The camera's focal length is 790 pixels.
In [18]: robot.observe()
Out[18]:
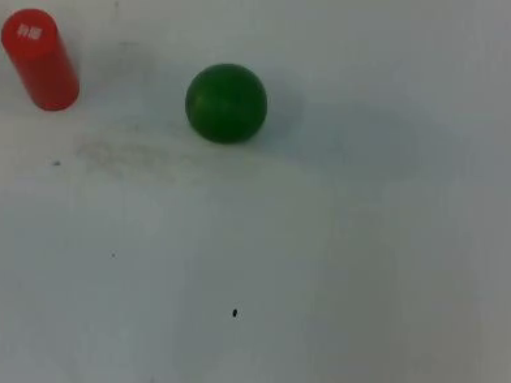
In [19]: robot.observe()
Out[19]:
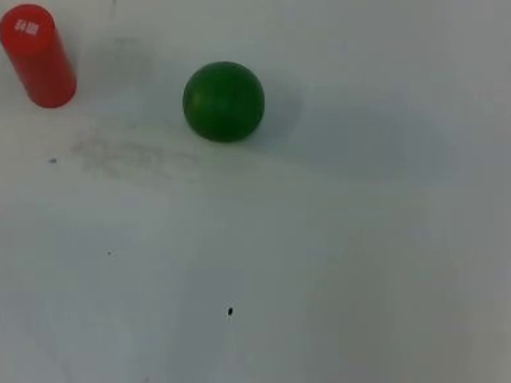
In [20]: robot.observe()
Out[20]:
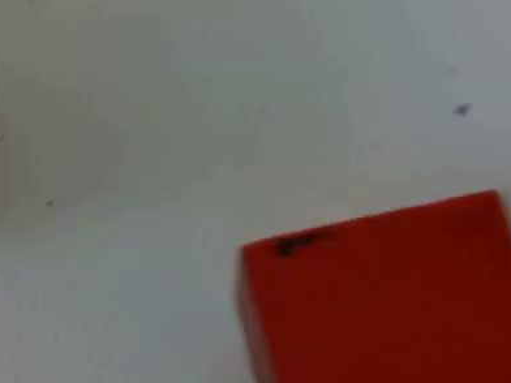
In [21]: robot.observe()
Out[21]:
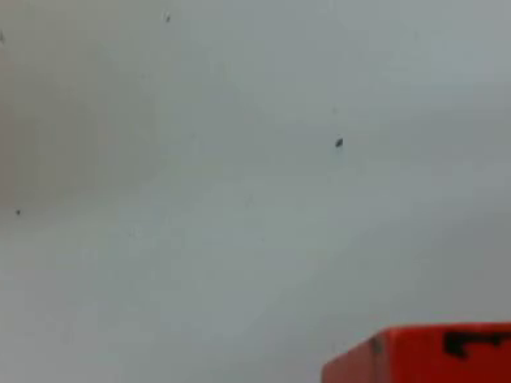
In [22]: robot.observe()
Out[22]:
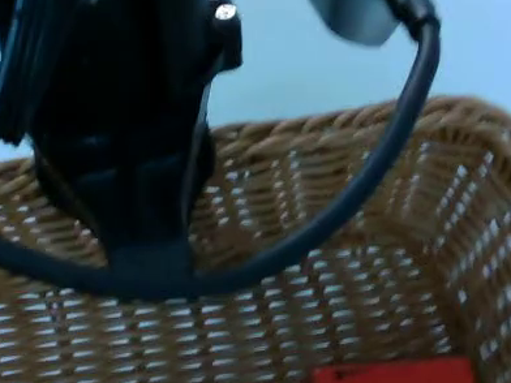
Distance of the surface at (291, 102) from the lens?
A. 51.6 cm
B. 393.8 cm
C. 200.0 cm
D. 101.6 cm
A

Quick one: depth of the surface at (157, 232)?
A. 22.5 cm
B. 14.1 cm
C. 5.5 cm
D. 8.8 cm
A

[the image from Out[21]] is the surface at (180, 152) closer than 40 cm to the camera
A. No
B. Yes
B

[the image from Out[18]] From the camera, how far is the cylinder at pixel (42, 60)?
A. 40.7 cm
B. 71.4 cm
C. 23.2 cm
A

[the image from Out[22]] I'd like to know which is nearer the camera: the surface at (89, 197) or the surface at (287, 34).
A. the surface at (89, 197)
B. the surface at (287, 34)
A

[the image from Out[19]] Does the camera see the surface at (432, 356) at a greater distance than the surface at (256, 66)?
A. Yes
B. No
B

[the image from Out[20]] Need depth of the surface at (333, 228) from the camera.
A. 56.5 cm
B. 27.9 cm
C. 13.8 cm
C

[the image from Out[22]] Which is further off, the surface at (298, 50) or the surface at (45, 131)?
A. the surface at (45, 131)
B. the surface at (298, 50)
B

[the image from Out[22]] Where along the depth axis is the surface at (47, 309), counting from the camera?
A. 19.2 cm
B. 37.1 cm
B

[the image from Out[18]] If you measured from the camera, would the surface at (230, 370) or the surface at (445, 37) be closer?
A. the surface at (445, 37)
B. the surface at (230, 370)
B

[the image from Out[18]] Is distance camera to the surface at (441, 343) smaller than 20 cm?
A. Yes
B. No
B

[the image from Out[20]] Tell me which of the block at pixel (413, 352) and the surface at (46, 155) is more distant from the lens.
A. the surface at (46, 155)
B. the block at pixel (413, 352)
A

